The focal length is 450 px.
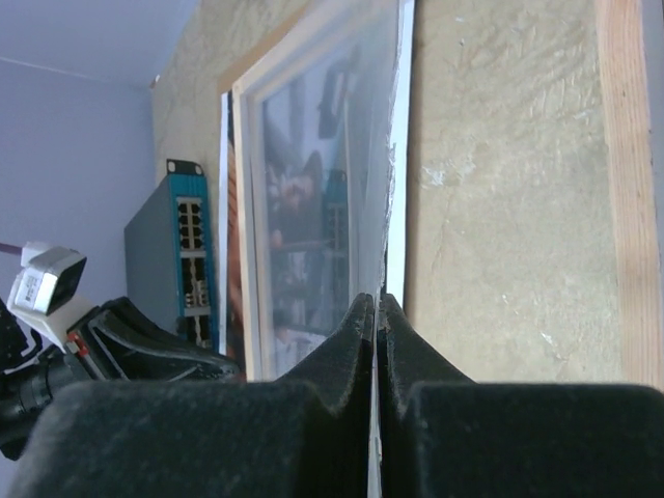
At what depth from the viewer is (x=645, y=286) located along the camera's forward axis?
15.5 centimetres

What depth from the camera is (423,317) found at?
10.03 inches

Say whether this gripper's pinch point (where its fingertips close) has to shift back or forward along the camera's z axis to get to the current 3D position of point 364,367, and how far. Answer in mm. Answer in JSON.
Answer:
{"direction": "back", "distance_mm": 62}

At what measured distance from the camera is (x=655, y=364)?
152mm

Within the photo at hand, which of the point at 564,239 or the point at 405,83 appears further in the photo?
the point at 405,83

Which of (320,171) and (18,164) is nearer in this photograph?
(320,171)

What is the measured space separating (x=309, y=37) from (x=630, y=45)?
24.5cm

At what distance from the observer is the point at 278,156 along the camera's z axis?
0.40 meters

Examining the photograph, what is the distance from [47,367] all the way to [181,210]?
222mm

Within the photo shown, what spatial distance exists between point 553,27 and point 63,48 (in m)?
0.76

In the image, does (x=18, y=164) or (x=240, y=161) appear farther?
(x=18, y=164)

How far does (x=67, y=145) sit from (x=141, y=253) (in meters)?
0.26

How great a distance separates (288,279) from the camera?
0.38m

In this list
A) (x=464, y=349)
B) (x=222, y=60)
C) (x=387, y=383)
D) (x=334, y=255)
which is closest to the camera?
(x=387, y=383)

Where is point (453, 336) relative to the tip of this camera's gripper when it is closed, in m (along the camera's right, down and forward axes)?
(0.051, 0.029, 0.087)

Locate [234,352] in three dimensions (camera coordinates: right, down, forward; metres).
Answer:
(-0.100, 0.109, 0.485)

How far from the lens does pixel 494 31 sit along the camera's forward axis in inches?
8.40

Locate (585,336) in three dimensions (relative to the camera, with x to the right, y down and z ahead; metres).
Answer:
(0.105, 0.036, 0.175)

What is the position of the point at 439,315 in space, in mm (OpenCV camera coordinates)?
(60, 37, 244)

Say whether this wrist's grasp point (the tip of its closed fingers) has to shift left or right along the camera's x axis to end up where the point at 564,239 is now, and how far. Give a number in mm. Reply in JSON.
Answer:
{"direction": "right", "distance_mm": 85}

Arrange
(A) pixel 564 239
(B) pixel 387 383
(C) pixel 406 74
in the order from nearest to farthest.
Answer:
1. (B) pixel 387 383
2. (A) pixel 564 239
3. (C) pixel 406 74

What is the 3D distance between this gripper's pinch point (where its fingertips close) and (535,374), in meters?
0.10

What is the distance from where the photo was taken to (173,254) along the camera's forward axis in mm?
537

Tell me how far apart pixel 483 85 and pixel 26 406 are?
1.359 ft

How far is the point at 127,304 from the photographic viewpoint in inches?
16.25

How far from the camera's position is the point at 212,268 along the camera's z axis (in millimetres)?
550

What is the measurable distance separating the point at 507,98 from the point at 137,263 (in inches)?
24.19
